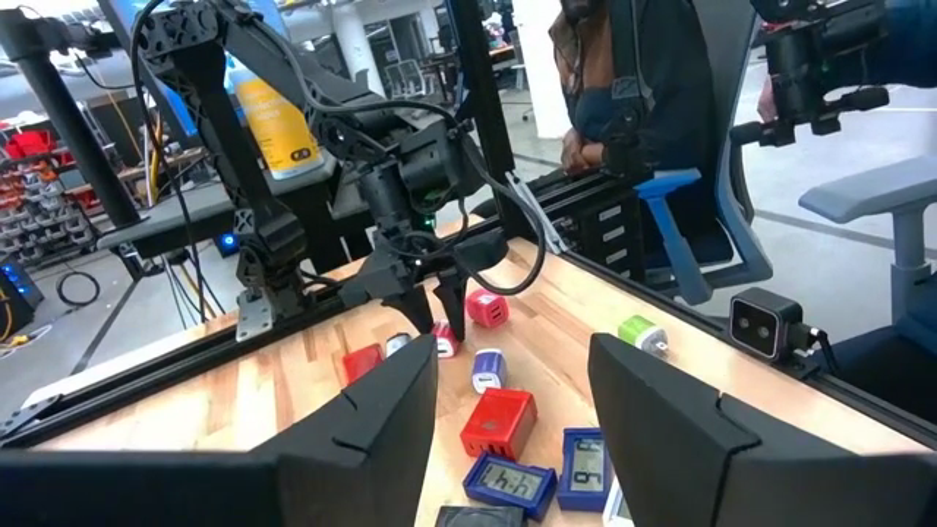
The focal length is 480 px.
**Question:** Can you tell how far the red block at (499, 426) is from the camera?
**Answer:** 0.377 m

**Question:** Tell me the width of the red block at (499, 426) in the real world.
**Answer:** 0.049 m

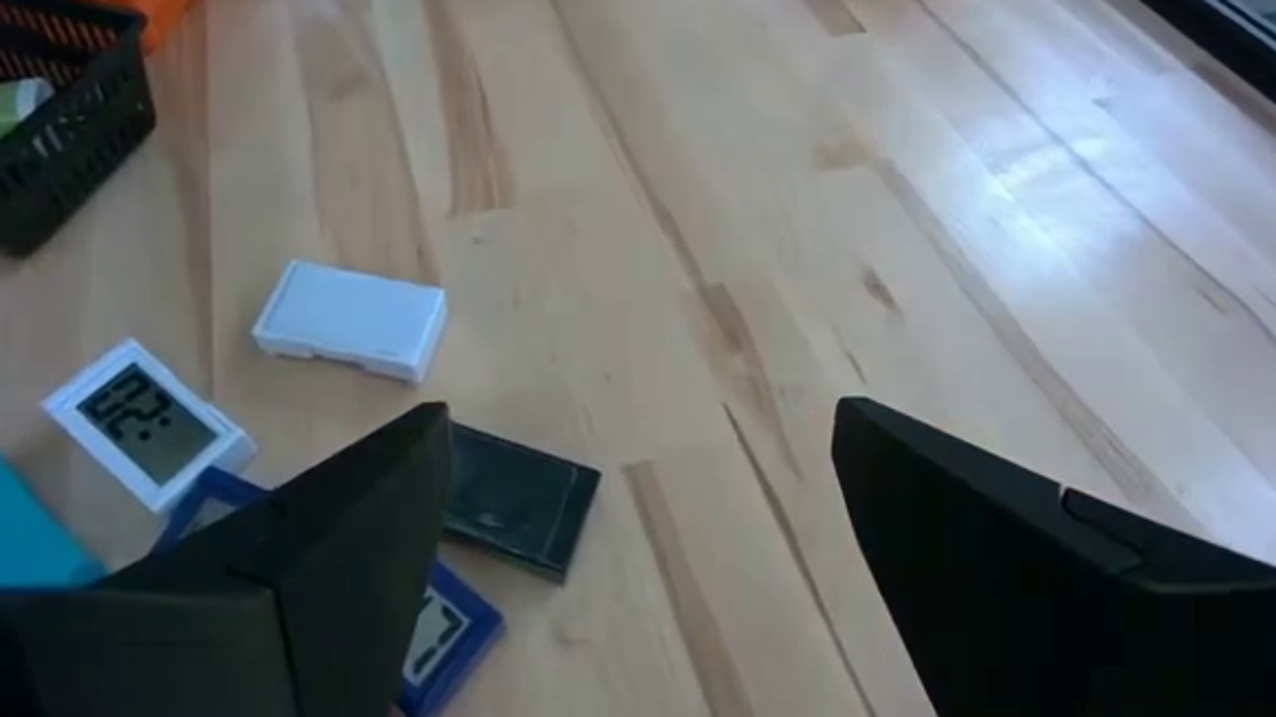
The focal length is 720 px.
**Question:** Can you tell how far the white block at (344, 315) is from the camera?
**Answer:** 0.260 m

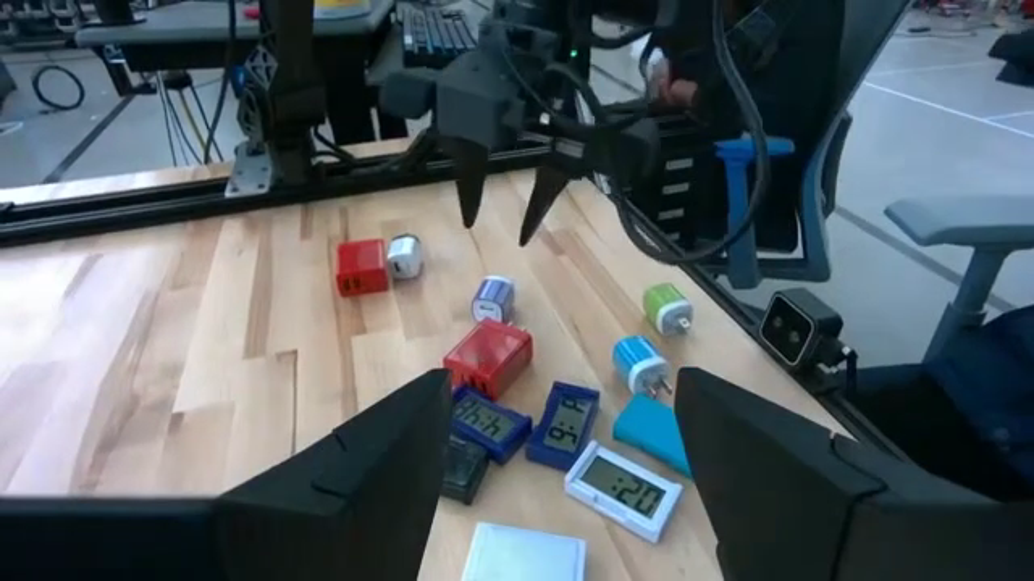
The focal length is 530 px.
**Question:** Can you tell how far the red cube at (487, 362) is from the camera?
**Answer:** 0.380 m

